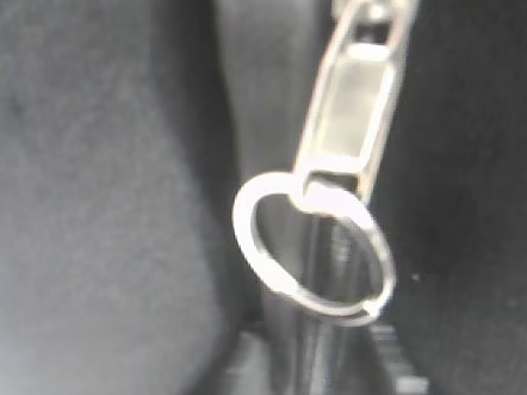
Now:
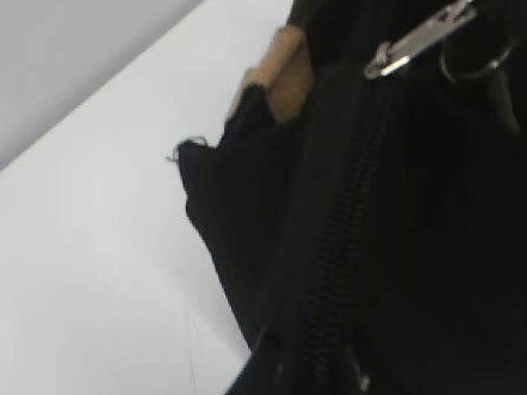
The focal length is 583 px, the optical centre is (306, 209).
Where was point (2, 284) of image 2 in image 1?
out of view
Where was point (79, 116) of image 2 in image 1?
out of view
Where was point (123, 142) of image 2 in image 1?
out of view
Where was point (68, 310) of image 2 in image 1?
out of view
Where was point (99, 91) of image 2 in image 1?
out of view
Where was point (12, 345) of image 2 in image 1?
out of view
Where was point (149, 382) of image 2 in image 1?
out of view
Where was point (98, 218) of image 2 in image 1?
out of view
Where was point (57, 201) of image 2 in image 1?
out of view
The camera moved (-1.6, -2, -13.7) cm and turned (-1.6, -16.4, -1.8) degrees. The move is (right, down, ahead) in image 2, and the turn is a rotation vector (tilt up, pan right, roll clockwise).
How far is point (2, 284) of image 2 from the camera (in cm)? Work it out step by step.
Match in image 1: out of view, so can't triangulate
Estimated depth ≈ 38.2 cm
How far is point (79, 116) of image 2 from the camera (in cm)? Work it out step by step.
Match in image 1: out of view, so can't triangulate
Estimated depth ≈ 44.4 cm
